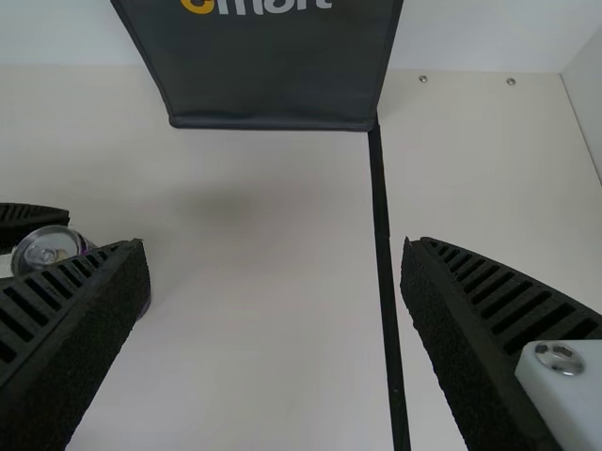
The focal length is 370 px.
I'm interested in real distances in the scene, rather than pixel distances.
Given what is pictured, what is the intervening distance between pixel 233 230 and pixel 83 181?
22.3 centimetres

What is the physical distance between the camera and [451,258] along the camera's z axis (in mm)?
103

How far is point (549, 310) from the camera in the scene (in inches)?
3.01

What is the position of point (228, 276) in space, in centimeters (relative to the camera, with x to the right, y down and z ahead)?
(-8.9, 6.2, 44.6)

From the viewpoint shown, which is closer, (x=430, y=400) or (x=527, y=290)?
(x=527, y=290)

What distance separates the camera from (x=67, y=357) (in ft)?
0.238

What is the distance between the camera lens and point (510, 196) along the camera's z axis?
0.496m

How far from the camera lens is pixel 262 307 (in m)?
0.432

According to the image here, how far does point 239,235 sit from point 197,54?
0.221 meters

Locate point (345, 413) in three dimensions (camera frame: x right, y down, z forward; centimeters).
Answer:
(4.6, 19.9, 38.6)

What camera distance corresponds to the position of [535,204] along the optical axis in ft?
1.614

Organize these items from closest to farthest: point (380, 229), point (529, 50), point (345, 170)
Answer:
point (380, 229) → point (345, 170) → point (529, 50)

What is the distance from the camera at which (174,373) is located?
40.1cm

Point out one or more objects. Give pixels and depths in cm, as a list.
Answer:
- can (53,249): 29.8 cm

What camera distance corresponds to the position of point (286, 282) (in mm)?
444

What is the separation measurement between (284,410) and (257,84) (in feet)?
1.270

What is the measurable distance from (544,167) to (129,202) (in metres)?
0.573

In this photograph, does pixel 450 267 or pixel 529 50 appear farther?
pixel 529 50
